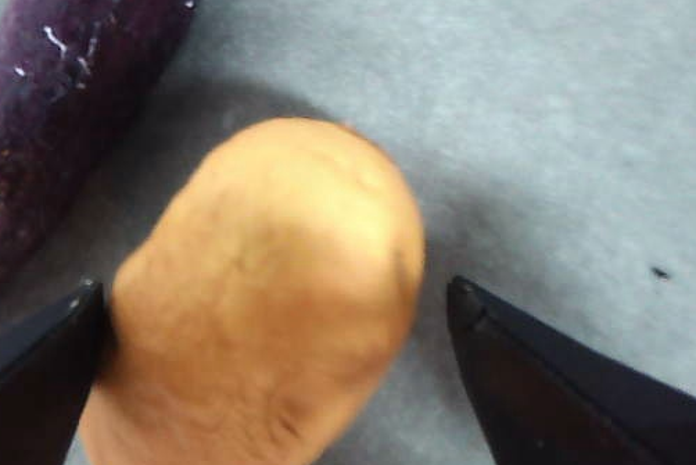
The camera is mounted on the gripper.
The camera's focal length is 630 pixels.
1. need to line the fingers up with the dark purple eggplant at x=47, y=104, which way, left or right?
Left.
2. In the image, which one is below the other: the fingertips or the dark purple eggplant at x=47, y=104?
The fingertips.
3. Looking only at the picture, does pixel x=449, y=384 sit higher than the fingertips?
No.
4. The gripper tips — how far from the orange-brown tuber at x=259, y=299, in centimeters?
2.1 centimeters.
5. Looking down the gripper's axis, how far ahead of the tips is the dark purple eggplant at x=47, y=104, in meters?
0.045 meters.
